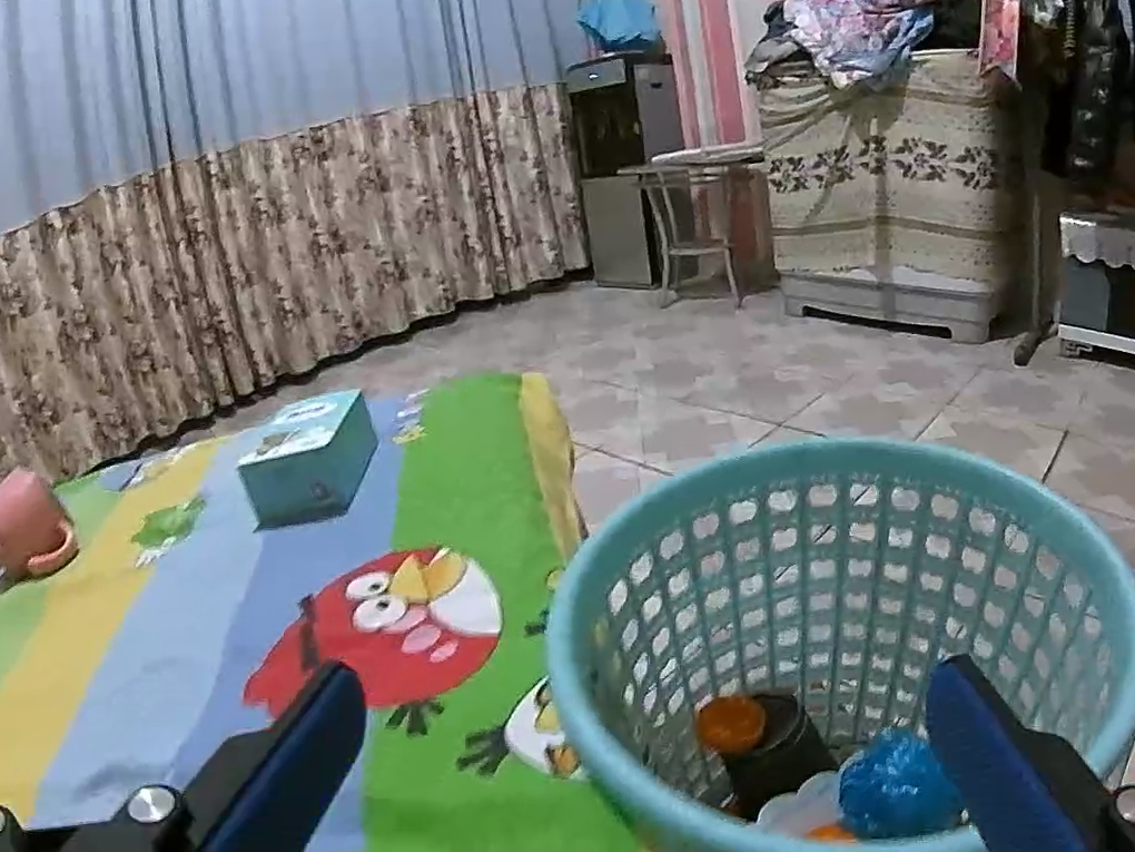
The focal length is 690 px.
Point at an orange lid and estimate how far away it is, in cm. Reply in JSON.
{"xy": [729, 722], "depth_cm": 38.3}
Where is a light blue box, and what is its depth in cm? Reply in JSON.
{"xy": [303, 466], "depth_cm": 39.8}
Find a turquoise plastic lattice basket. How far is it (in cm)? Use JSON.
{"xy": [821, 571], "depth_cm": 38.9}
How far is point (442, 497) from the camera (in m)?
0.409
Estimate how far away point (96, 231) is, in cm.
167.3
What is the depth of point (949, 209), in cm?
171.1
